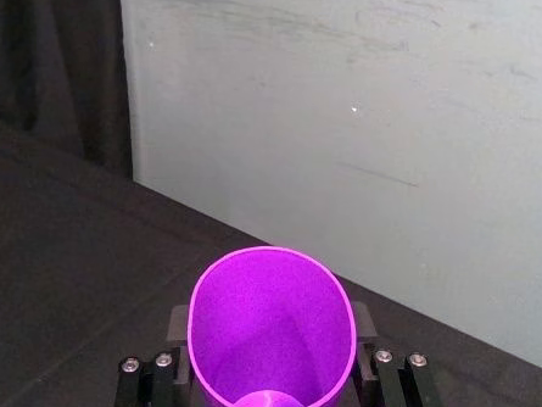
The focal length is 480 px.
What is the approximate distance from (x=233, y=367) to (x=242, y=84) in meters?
0.626

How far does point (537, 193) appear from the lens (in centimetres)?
59.9

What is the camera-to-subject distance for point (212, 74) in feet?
2.617

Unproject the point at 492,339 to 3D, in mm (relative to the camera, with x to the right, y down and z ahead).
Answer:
(317, 194, 721)

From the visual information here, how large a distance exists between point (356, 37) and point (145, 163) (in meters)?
0.540

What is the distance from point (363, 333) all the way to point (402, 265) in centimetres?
60.7

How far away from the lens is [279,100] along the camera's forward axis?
0.747 metres

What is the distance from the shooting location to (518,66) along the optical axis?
21.71 inches

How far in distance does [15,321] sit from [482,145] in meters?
0.548

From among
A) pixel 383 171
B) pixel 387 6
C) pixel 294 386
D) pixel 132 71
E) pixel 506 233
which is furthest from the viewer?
pixel 132 71

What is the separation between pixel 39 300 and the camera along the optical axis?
38.9 cm

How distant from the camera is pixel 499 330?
70.8cm

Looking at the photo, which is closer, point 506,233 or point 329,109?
point 506,233

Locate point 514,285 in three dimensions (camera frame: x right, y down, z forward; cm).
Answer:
(32.4, 10.9, 66.7)

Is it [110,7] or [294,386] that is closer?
[294,386]

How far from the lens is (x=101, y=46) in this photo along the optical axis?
0.823 metres

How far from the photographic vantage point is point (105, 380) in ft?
1.084
